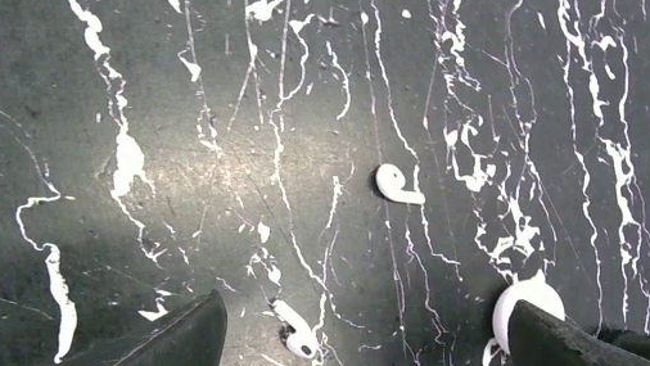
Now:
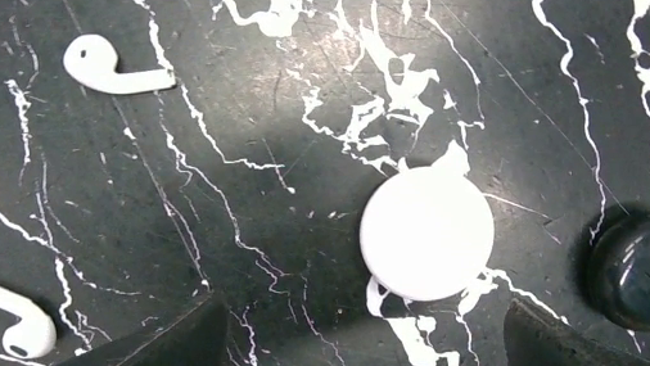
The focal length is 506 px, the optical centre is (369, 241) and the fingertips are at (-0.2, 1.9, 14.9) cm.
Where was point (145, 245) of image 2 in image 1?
[376, 296]
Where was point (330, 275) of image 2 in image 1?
[468, 337]
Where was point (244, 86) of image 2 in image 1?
[452, 213]
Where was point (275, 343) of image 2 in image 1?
out of view
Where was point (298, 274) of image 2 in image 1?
[452, 332]
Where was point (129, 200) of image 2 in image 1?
[376, 265]
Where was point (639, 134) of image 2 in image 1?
[619, 285]
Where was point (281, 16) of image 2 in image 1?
[477, 180]
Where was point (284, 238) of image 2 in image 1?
[450, 308]
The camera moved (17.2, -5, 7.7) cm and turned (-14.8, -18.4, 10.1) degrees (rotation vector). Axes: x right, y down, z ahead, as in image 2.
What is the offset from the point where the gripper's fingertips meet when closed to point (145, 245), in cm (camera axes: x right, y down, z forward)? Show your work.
Same point in image 1: (376, 296)
Lens distortion: small
With the camera's turn undone = (376, 296) rotated by (14.8, 18.4, -10.1) degrees = (544, 146)
Parallax in x = 544 - 145 = 399 px
Pixels from centre = 544 - 369 = 175 px
Depth = (focal length × move right - pixels from centre × move ahead) / parallax = (506 × 17.2 - 175 × 7.7) / 399 = (8703.2 - 1347.5) / 399 = 7355.7 / 399 = 18.4 cm
Right of the camera = (x - centre x) × depth / focal length = (145 - 369) × 18.4 / 506 = -8.1 cm
Down from the camera = (y - centre y) × depth / focal length = (245 - 241) × 18.4 / 506 = 0.1 cm
From the fingertips = (right, down, depth) - fingertips = (-8.1, 0.1, 18.4) - (-0.2, 1.9, 14.9) = (-7.9, -1.8, 3.5) cm
Would the fingertips close on that exact spot? no
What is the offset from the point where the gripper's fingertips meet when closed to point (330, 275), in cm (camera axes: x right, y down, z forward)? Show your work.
Same point in image 1: (468, 337)
Lens distortion: small
With the camera's turn undone = (468, 337) rotated by (14.8, 18.4, -10.1) degrees = (658, 172)
Parallax in x = 658 - 330 = 328 px
Pixels from centre = 658 - 369 = 289 px
Depth = (focal length × move right - pixels from centre × move ahead) / parallax = (506 × 17.2 - 289 × 7.7) / 328 = (8703.2 - 2225.3) / 328 = 6477.9 / 328 = 19.7 cm
Right of the camera = (x - centre x) × depth / focal length = (330 - 369) × 19.7 / 506 = -1.5 cm
Down from the camera = (y - centre y) × depth / focal length = (275 - 241) × 19.7 / 506 = 1.3 cm
From the fingertips = (right, down, depth) - fingertips = (-1.5, 1.3, 19.7) - (-0.2, 1.9, 14.9) = (-1.3, -0.6, 4.8) cm
Would the fingertips close on that exact spot? no
